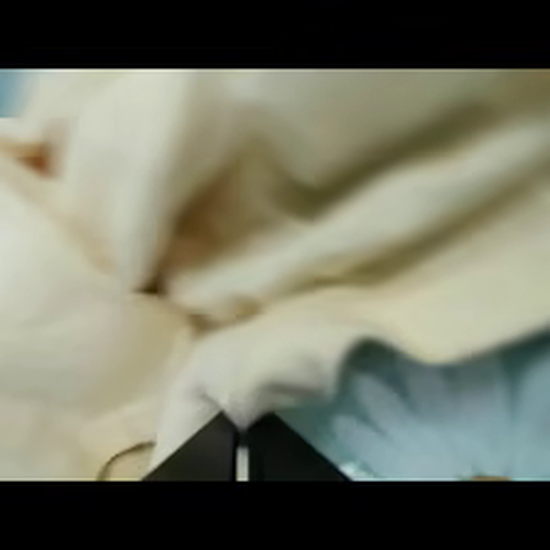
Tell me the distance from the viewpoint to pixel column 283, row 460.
14.4 centimetres
